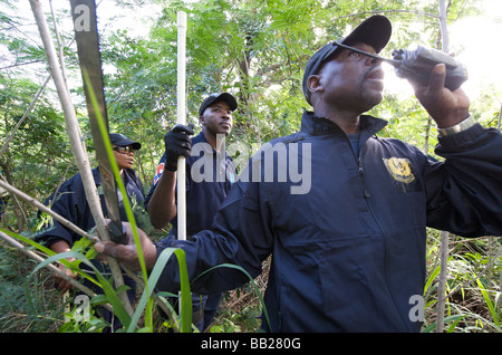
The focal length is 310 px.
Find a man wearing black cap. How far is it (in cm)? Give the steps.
Pixel: (196, 180)
Edges: (199, 327), (210, 95)
Size in the image = √((210 - 199)² + (327 - 95)²) = 232 px
True size ≈ 114.0 cm
Depth = focal length × true size / size in the image = 310 × 114.0 / 232 = 152.3 cm
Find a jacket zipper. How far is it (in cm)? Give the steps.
Pixel: (375, 219)
Edges: (346, 134), (408, 328)
Size in the image = √((408 - 346)² + (328 - 134)²) = 204 px
True size ≈ 52.4 cm
Depth = focal length × true size / size in the image = 310 × 52.4 / 204 = 79.6 cm
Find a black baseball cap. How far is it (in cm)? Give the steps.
Pixel: (360, 34)
Edges: (303, 75), (388, 20)
Size in the image = √((388 - 303)² + (75 - 20)²) = 101 px
True size ≈ 29.7 cm
Depth = focal length × true size / size in the image = 310 × 29.7 / 101 = 91.2 cm
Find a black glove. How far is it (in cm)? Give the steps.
Pixel: (177, 145)
Edges: (169, 170), (189, 124)
Size in the image = √((189 - 169)² + (170 - 124)²) = 50 px
True size ≈ 16.0 cm
Depth = focal length × true size / size in the image = 310 × 16.0 / 50 = 99.2 cm
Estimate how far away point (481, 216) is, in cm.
83.5
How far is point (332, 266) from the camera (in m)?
0.73
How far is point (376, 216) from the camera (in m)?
0.77
